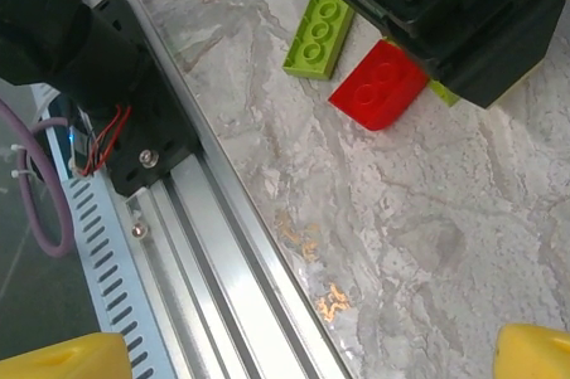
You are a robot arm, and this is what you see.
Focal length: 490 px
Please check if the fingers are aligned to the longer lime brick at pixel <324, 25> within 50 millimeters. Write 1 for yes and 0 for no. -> 1
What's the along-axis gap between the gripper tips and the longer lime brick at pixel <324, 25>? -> Approx. 26.3 centimeters
